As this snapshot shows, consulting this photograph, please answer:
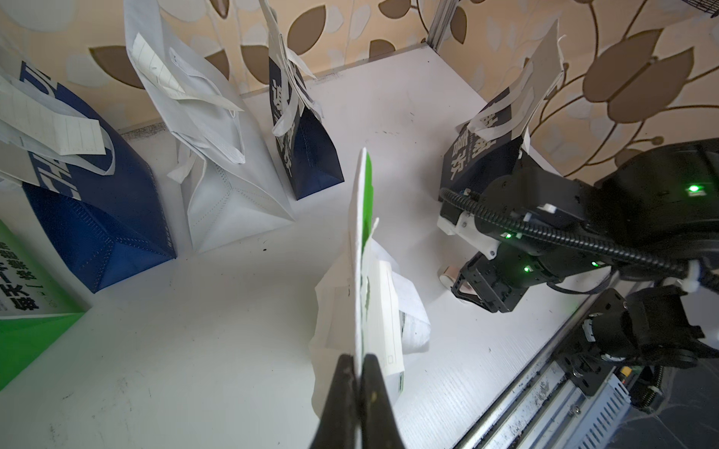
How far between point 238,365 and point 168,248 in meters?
0.193

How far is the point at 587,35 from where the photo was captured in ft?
1.732

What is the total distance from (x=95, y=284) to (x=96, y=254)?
2.37 inches

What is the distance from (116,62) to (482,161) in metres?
0.626

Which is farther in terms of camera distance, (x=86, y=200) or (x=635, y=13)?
(x=635, y=13)

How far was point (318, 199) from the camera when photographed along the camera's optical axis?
0.476 m

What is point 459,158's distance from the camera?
46.9 cm

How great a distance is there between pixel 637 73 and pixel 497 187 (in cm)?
54.5

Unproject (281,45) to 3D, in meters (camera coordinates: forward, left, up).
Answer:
(0.274, 0.084, 0.181)

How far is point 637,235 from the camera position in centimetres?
18.2

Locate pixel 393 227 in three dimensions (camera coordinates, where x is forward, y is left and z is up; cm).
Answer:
(47.1, -6.3, -0.6)

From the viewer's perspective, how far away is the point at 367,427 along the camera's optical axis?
0.064 metres

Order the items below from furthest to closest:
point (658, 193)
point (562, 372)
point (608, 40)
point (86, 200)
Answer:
1. point (608, 40)
2. point (562, 372)
3. point (86, 200)
4. point (658, 193)

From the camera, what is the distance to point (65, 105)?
30.8 cm

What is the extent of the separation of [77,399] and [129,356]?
0.194ft

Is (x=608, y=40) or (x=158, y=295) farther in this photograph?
(x=608, y=40)

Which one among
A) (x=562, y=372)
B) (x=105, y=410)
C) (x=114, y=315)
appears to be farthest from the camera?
(x=562, y=372)

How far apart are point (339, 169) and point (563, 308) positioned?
0.457 m

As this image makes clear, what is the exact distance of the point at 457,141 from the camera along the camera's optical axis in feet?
1.673

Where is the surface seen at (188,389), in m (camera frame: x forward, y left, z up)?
(0.325, 0.219, -0.198)

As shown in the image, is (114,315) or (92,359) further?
(114,315)

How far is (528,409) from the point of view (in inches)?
14.65

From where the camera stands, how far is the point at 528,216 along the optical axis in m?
0.205
